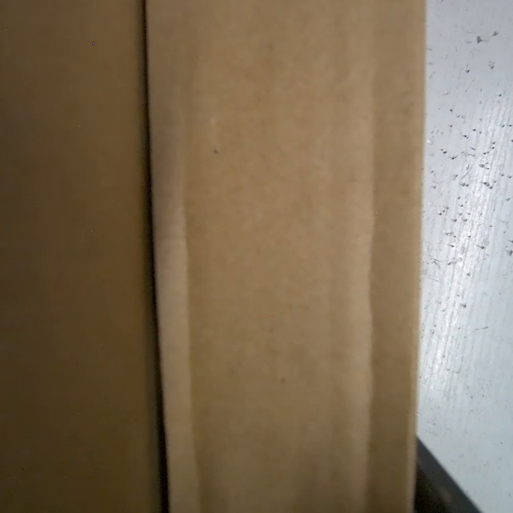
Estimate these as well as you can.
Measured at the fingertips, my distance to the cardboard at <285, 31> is 9.1cm.
